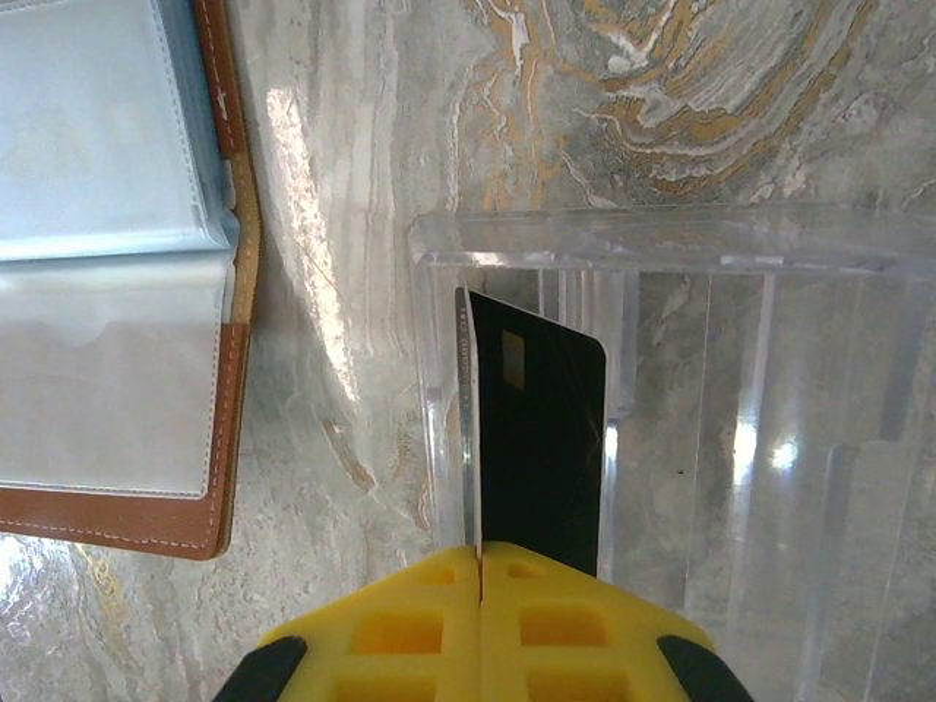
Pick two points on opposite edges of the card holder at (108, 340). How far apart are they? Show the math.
Actual size ≈ 6.1 cm
Edge pixels: (115, 258), (115, 493)
Apparent size = 493 − 258 = 235 px
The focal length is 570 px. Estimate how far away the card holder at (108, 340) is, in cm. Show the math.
Depth = focal length × actual size ÷ apparent size = 570 × 6.1 ÷ 235 = 14.8 cm
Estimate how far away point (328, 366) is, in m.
0.156
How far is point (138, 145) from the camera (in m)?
0.132
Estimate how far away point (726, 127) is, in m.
0.116
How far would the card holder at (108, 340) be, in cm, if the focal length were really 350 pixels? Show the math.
Depth = focal length × actual size ÷ apparent size = 350 × 6.1 ÷ 235 = 9.1 cm
